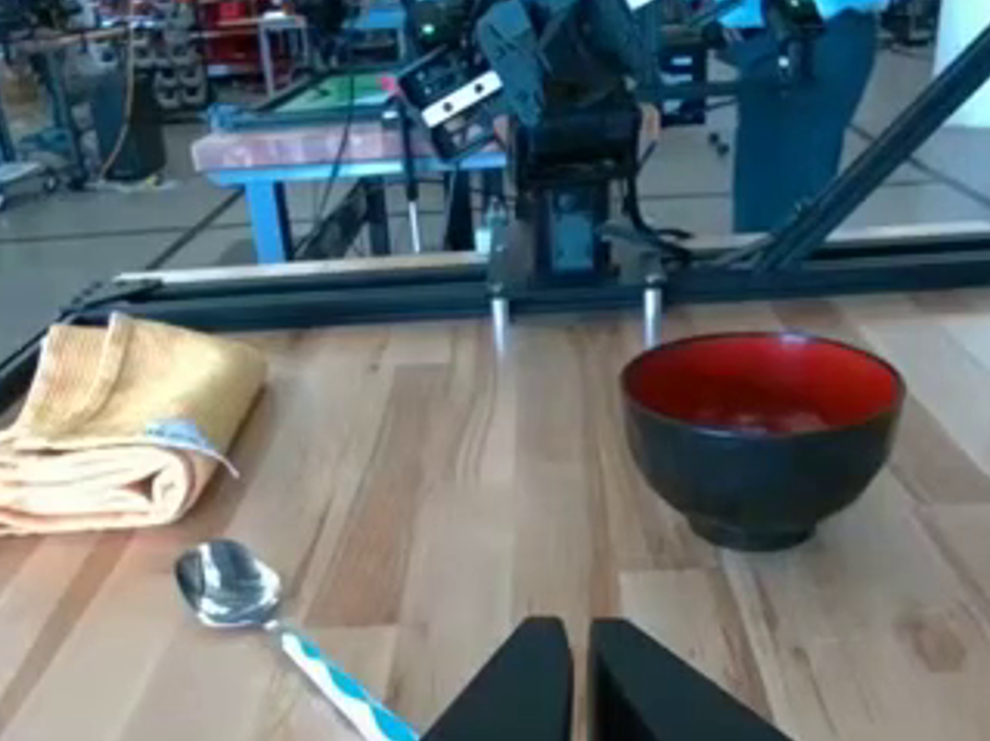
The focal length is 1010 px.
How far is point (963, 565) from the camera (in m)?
0.405
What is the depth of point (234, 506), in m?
0.492
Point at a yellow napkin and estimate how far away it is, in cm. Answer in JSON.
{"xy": [103, 460], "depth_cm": 46.0}
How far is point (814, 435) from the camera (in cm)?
36.4
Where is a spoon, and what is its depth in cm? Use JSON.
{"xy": [228, 584], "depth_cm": 41.4}
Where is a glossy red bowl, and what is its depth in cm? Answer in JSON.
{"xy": [758, 407], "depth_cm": 46.4}
